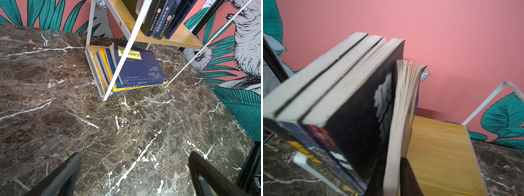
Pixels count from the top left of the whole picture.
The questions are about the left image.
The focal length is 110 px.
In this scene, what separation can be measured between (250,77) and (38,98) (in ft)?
3.104

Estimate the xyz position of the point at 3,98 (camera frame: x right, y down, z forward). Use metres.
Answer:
(-0.276, 0.002, 0.248)

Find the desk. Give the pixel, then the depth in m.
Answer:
(48, 101), 0.279 m

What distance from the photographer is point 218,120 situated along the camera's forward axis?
1.763ft

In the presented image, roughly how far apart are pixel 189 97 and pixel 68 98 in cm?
51.4

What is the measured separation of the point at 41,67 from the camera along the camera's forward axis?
0.317m

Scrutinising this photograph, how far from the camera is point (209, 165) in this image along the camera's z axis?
7.3 cm

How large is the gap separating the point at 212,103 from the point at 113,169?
0.613m

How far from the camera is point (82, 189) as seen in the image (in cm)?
22.3

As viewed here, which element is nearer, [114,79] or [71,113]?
[114,79]

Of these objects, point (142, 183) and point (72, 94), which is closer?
point (142, 183)

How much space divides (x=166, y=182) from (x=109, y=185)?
0.148 metres

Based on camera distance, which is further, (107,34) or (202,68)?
(202,68)

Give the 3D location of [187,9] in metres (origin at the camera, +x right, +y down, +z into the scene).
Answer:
(0.099, -0.145, 0.185)

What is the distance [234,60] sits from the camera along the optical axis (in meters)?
0.626

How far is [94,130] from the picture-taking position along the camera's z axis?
0.287 m

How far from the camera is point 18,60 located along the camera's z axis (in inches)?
11.90

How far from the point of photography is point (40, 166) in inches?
8.53
